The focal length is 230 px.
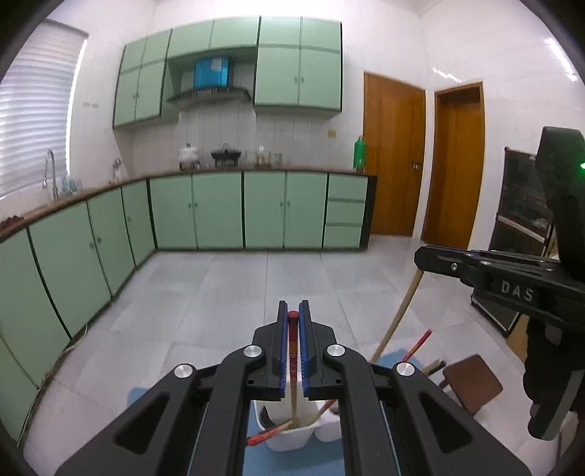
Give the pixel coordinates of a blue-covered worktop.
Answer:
(293, 461)

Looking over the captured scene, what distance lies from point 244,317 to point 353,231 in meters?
1.283

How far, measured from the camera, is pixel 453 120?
1.814 meters

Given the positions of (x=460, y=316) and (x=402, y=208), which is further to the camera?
(x=402, y=208)

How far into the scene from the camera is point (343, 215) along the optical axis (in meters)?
1.968

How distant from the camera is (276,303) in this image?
1.393 meters

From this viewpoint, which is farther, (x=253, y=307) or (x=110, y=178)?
(x=110, y=178)

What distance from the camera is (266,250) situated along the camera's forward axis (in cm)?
211.3

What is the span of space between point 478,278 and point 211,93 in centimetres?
212.3

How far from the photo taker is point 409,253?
2.180 metres

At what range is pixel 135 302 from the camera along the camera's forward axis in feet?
4.047

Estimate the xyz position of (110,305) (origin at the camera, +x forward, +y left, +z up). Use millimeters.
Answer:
(1140, 1253, -393)

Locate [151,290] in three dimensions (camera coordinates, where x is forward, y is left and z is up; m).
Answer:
(1.382, 1.014, -0.304)

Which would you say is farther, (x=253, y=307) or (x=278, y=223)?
(x=278, y=223)

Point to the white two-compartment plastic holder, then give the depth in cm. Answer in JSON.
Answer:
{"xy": [289, 438], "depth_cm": 19.6}

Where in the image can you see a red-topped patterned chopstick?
[293,352]

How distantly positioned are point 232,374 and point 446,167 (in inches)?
117.60

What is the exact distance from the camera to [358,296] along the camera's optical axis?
58.34 inches

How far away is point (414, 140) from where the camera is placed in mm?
2191

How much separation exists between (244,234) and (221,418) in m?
1.984
